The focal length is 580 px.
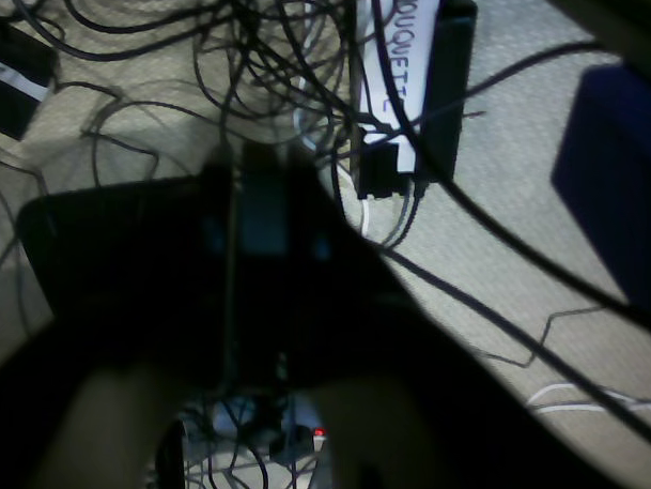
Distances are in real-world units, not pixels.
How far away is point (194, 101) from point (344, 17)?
7.69 inches

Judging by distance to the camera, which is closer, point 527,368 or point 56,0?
point 56,0

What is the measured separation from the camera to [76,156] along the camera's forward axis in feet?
2.21

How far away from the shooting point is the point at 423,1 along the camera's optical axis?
1.822ft

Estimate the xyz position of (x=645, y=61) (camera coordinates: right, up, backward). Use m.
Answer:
(0.089, 0.052, -0.173)

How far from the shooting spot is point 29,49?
0.57 meters

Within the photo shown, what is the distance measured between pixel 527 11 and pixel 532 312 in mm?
488

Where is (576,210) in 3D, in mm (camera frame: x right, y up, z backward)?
(77, 11, -190)

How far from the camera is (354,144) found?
664 mm

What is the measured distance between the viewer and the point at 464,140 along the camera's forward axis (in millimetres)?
760

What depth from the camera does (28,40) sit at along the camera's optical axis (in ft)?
1.85

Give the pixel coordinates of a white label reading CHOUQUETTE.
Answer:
(403,52)

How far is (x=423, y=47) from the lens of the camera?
585 millimetres

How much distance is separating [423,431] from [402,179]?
0.64 metres

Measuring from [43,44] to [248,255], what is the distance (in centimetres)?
60.1

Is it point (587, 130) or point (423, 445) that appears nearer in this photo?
point (423, 445)

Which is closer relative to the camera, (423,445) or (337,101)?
(423,445)

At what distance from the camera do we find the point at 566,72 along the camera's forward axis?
2.376 feet
